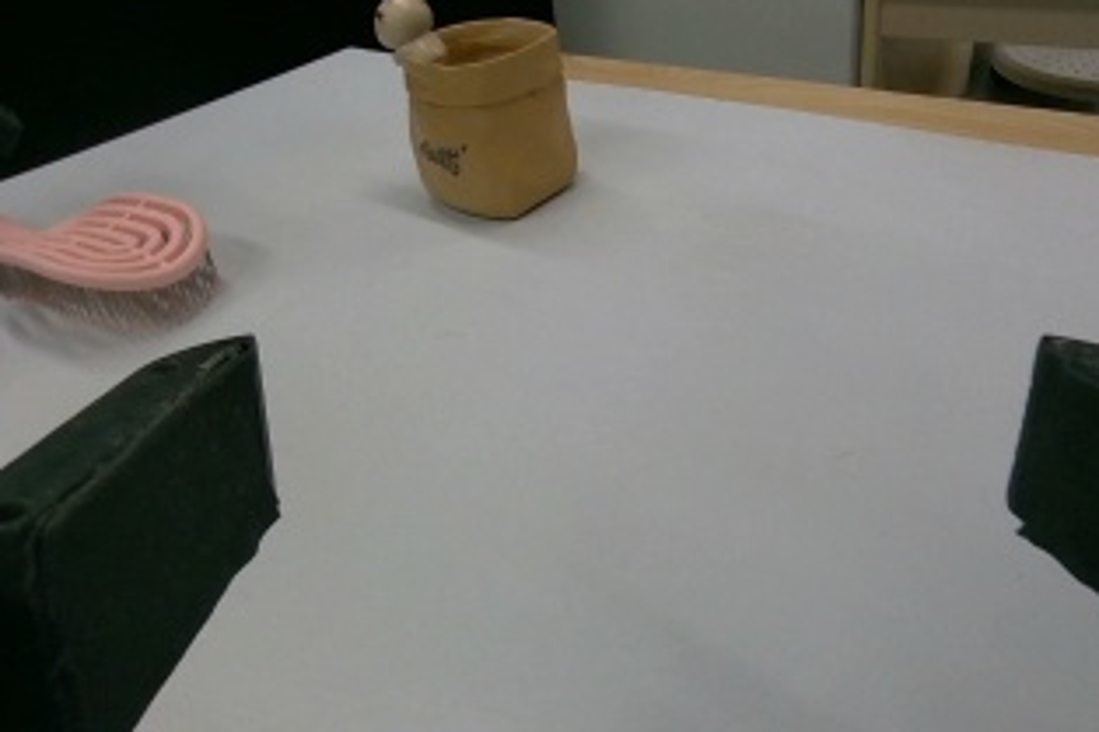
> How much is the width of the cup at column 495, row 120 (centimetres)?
~7.6 centimetres.
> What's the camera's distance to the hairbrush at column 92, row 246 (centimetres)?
~35.5 centimetres.
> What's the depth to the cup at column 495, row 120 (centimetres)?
~34.0 centimetres.
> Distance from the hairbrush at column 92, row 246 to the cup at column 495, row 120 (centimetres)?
~19.9 centimetres.
